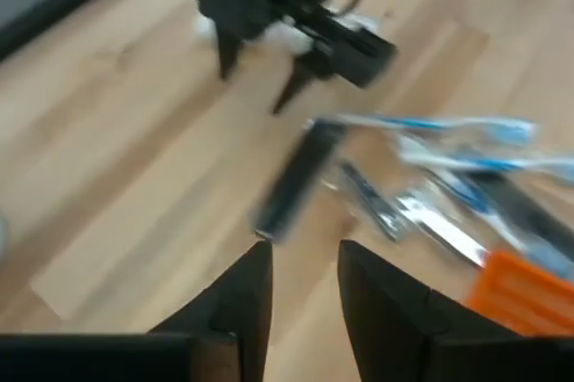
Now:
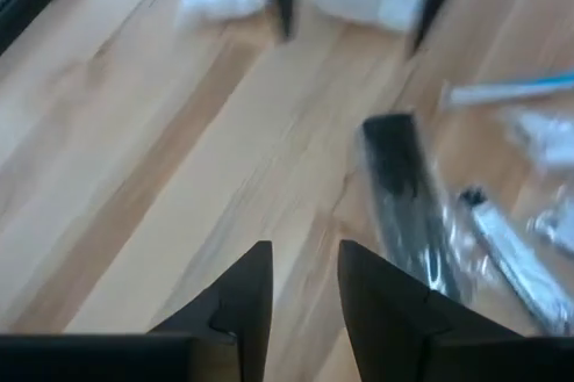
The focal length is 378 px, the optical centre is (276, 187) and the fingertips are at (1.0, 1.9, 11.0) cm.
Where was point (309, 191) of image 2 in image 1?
[267, 162]
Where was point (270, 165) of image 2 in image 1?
[244, 144]
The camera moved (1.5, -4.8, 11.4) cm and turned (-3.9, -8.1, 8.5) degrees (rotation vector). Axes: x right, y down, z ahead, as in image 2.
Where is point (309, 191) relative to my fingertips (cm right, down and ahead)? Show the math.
In image 1: (267, 162)
Lens distortion: small
With the camera's turn undone = (267, 162) rotated by (3.9, 8.1, -8.5) degrees = (315, 133)
Disparity in y = 133 - 191 = -58 px
Pixels from centre = 133 - 187 = -54 px
Depth = (focal length * move down - pixels from centre * move ahead) / disparity = (378 * (-4.8) - (-54) * 11.4) / (-58) = (-1814.4 - (-615.6)) / (-58) = -1198.8 / (-58) = 20.7 cm
Right of the camera = (x - centre x) * depth / focal length = (309 - 276) * 20.7 / 378 = 1.8 cm
Down from the camera = (y - centre y) * depth / focal length = (191 - 187) * 20.7 / 378 = 0.2 cm
From the fingertips = (right, down, depth) - fingertips = (1.8, 0.2, 20.7) - (1.0, 1.9, 11.0) = (0.8, -1.7, 9.7) cm
Would closing now pinch that exact spot? no
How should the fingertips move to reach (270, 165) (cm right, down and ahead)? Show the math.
In image 1: (244, 144)
Lens distortion: small
With the camera's turn undone = (244, 144) rotated by (3.9, 8.1, -8.5) degrees = (289, 119)
Disparity in y = 119 - 165 = -46 px
Pixels from centre = 119 - 187 = -68 px
Depth = (focal length * move down - pixels from centre * move ahead) / disparity = (378 * (-4.8) - (-68) * 11.4) / (-46) = (-1814.4 - (-775.2)) / (-46) = -1039.2 / (-46) = 22.6 cm
Right of the camera = (x - centre x) * depth / focal length = (270 - 276) * 22.6 / 378 = -0.4 cm
Down from the camera = (y - centre y) * depth / focal length = (165 - 187) * 22.6 / 378 = -1.3 cm
From the fingertips = (right, down, depth) - fingertips = (-0.4, -1.3, 22.6) - (1.0, 1.9, 11.0) = (-1.4, -3.2, 11.6) cm
Would closing now pinch that exact spot? no
